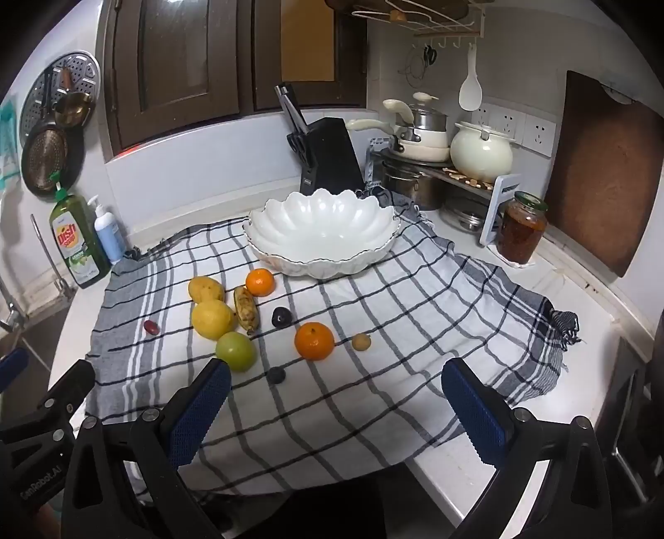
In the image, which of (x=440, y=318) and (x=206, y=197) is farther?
(x=206, y=197)

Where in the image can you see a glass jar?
(521,230)

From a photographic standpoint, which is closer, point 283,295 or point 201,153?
point 283,295

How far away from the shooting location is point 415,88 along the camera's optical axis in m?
0.577

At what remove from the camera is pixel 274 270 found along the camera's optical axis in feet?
1.467

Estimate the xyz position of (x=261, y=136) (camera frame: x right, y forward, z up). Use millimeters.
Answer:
(-191, 563, 383)

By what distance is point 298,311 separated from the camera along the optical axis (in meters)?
0.372

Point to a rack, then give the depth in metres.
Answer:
[436,166], 0.556 metres

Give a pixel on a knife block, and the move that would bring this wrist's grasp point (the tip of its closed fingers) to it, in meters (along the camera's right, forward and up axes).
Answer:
(328,156), offset (-0.018, 0.431, 0.346)

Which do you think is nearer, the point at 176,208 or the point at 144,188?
the point at 144,188

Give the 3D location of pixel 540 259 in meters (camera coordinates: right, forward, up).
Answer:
(0.518, 0.494, 0.064)

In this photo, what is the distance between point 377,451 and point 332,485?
0.198 feet

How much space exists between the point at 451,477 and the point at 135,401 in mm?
391

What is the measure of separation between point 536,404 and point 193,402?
1.210 ft

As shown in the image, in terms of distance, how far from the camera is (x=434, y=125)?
52.9cm

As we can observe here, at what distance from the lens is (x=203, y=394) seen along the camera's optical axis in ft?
0.256

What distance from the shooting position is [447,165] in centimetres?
56.4

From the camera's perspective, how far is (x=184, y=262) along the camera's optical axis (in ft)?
1.555

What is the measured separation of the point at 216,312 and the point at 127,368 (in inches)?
7.19

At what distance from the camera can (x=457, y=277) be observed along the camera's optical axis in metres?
0.414
